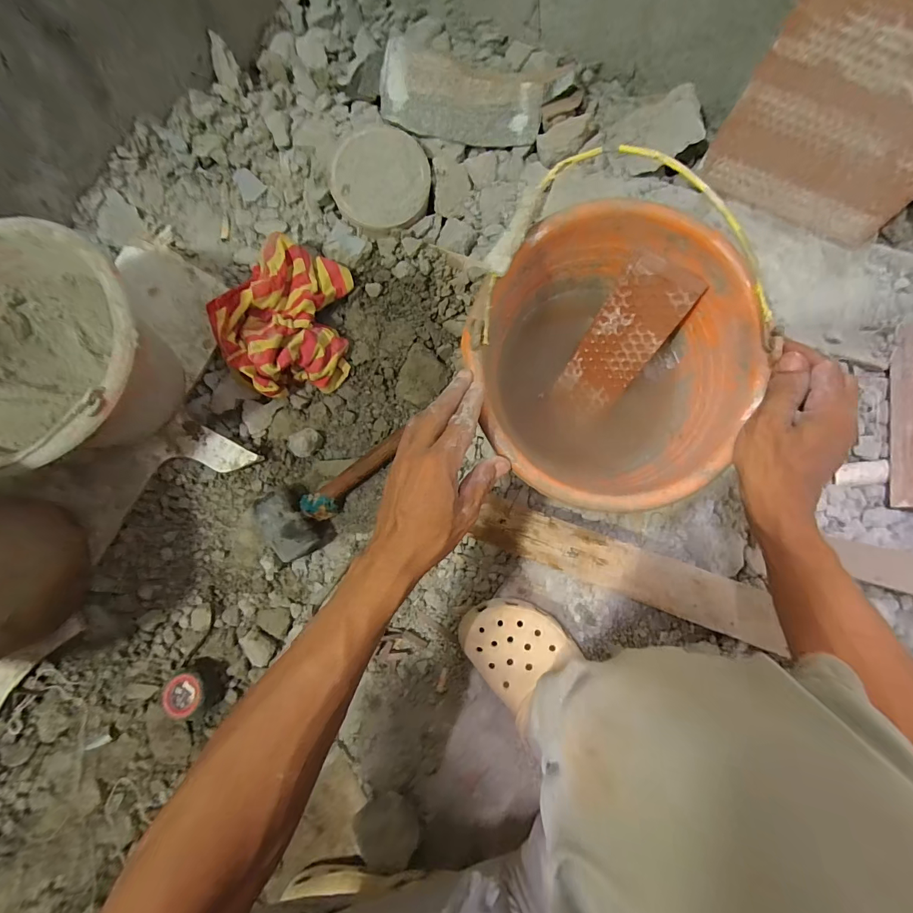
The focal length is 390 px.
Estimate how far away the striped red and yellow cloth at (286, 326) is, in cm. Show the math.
Edge pixels: (277, 232), (277, 396)
Physical size ≈ 22.8 cm
Size in the image = 396 - 232 = 164 px
Depth = focal length × physical size / size in the image = 390 × 22.8 / 164 = 54.2 cm
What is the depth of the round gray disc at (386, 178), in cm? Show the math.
Edge pixels: (381, 124), (381, 233)
Physical size ≈ 16.5 cm
Size in the image = 233 - 124 = 109 px
Depth = focal length × physical size / size in the image = 390 × 16.5 / 109 = 59.0 cm
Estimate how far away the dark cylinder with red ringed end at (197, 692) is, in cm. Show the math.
Edge pixels: (166, 715), (226, 664)
Physical size ≈ 10.6 cm
Size in the image = √((226 - 166)² + (715 - 664)²) = 79 px
Depth = focal length × physical size / size in the image = 390 × 10.6 / 79 = 52.3 cm
